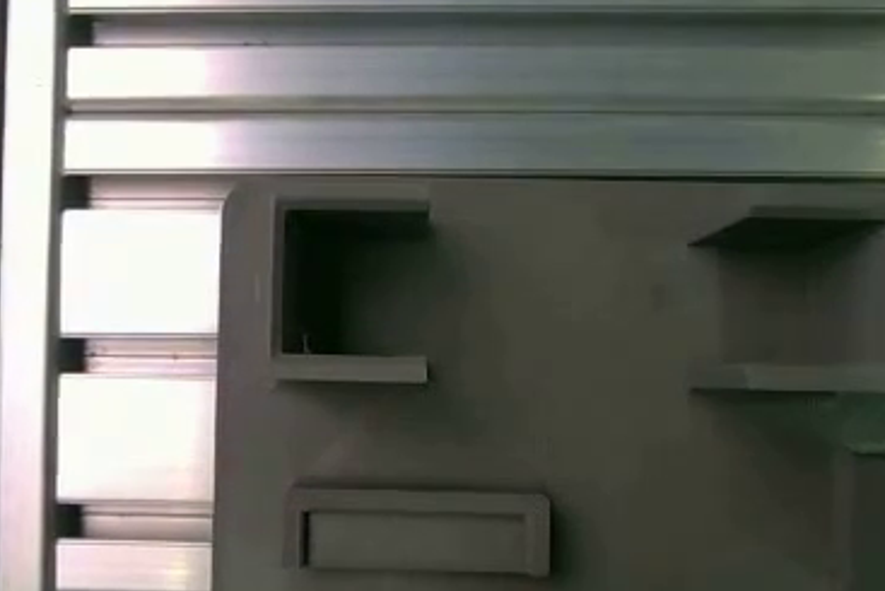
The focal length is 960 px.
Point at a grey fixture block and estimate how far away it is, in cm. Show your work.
Location: (425, 531)
Endpoints: (289, 527), (550, 535)
Size in the image = √((550 − 289)² + (535 − 527)²) = 261 px
Physical size ≈ 5.7 cm
Depth = focal length × physical size ÷ size in the image = 960 × 5.7 ÷ 261 = 21.0 cm
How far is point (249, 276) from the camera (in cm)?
22.4
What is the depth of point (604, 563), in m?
0.22
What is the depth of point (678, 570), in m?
0.22
